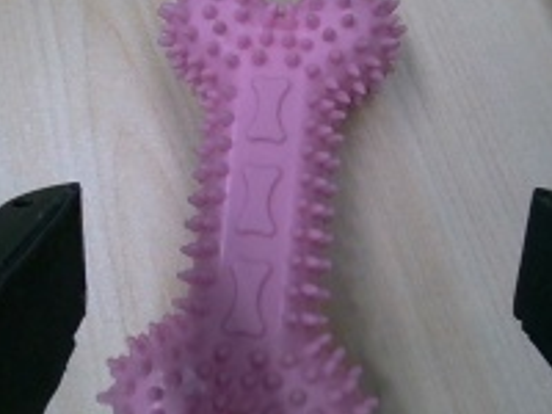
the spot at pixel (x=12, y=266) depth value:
7.2 cm
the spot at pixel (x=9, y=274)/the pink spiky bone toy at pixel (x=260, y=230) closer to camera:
the spot at pixel (x=9, y=274)
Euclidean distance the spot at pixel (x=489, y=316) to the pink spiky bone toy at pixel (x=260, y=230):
6.4 cm
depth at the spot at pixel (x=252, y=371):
12.4 cm
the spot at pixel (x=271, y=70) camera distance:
13.5 cm
